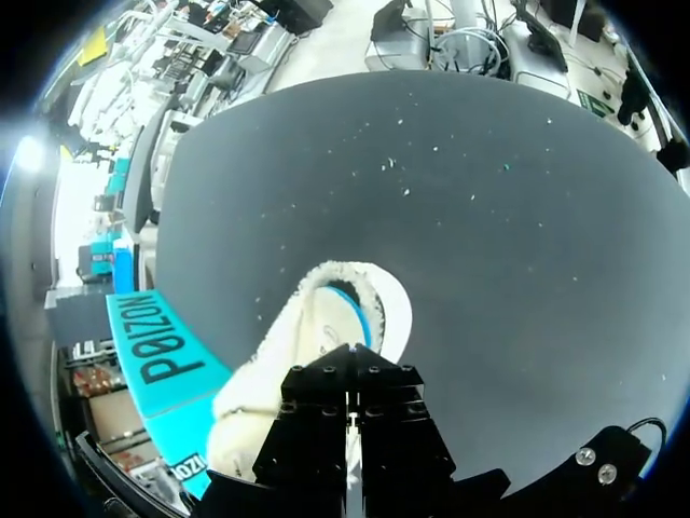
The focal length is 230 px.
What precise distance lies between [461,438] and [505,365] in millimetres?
79

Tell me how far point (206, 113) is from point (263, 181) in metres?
2.634

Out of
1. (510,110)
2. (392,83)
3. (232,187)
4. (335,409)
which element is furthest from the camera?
(232,187)

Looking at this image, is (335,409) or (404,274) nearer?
(335,409)

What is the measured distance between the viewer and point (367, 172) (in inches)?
6.56

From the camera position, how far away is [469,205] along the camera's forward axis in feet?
0.442

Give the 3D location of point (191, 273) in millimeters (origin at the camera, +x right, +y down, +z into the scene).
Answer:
(-261, 13, 305)

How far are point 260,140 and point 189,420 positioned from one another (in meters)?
0.355

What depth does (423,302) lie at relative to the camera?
0.152 meters

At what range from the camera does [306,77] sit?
3.627 ft

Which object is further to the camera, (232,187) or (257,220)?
(232,187)

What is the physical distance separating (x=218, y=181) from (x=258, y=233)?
0.129 metres

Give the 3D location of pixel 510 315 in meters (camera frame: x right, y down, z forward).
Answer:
(0.107, 0.034, 0.124)

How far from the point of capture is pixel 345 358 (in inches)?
3.76

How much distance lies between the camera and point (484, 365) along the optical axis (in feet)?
0.431

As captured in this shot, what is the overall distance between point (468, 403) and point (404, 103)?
244mm

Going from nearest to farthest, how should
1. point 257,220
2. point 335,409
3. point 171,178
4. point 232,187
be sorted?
point 335,409 < point 257,220 < point 232,187 < point 171,178

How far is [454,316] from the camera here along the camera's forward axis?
14.2 cm

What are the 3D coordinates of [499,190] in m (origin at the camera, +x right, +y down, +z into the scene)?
(0.099, -0.050, 0.124)

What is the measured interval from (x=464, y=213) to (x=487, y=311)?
6.8 cm

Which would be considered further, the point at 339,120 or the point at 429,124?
the point at 339,120

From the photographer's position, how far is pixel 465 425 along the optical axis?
0.135 m

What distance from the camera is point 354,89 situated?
6.64 inches
